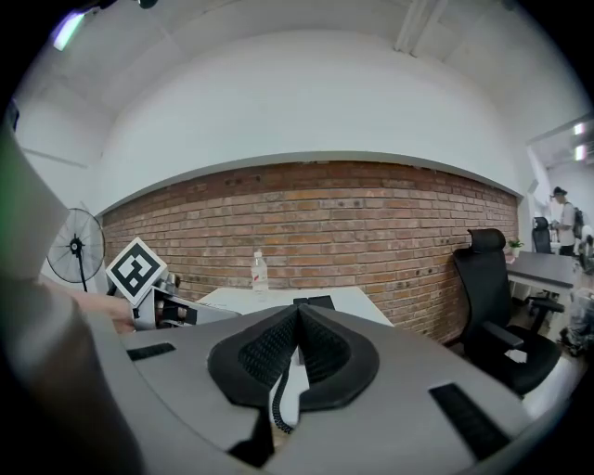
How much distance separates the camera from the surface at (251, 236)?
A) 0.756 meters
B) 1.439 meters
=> A
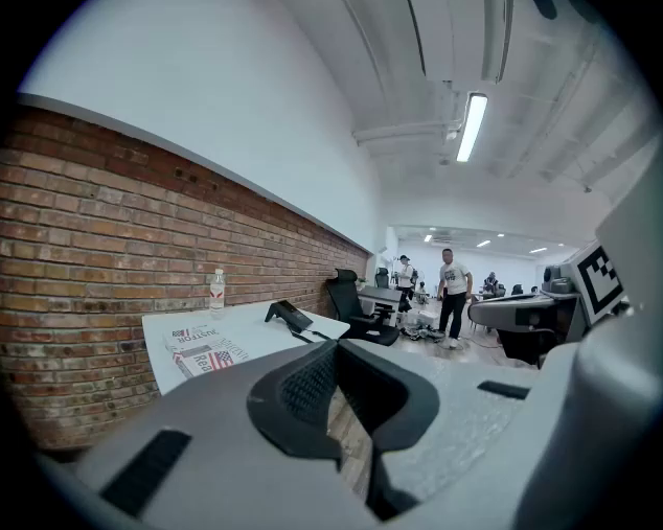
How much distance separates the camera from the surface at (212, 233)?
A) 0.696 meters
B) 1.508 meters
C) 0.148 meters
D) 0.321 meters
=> A
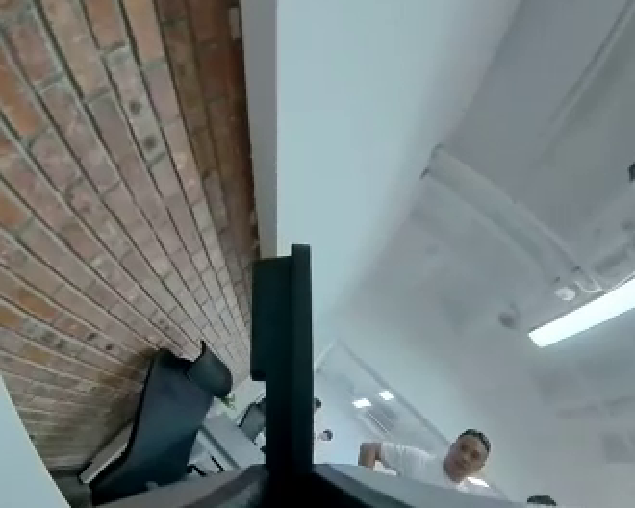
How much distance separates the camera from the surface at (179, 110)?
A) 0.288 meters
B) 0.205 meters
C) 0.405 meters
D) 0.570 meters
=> D
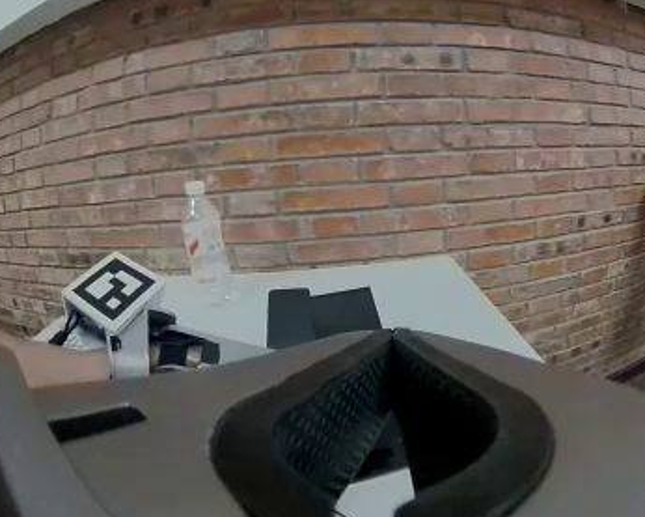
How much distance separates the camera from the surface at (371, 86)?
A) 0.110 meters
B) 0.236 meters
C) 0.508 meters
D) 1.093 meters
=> C
